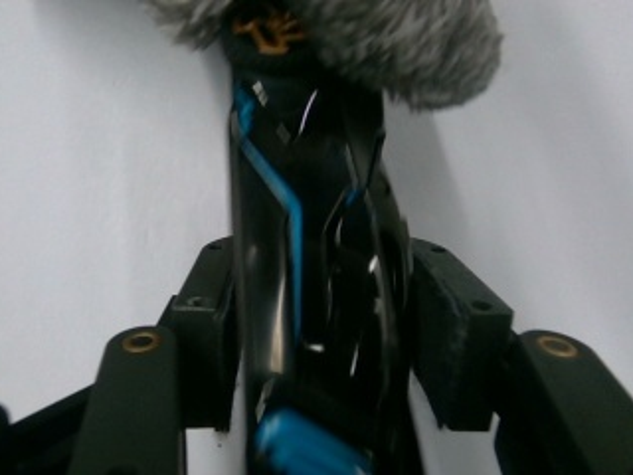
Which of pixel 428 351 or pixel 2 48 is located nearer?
pixel 428 351

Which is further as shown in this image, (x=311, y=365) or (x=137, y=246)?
(x=137, y=246)

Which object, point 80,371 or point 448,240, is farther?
point 448,240

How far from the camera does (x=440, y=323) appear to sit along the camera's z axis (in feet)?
0.248

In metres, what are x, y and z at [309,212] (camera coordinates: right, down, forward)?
(-0.001, -0.004, 0.075)

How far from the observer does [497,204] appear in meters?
0.143

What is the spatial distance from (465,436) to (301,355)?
0.057 m

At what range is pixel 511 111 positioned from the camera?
15.4 cm

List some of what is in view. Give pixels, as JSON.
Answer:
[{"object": "cloth", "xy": [414, 40]}]

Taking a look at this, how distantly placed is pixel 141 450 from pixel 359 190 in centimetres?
5.1

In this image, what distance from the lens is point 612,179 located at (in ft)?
0.488

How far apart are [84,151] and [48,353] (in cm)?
6.5

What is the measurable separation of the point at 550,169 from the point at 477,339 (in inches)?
4.02

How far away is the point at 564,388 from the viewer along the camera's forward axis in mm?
58

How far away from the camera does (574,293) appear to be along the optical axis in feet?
0.448

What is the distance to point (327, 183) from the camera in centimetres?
7.6

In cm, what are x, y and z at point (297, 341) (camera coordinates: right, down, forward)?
(-0.3, 1.7, 7.0)

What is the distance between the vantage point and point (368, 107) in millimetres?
79
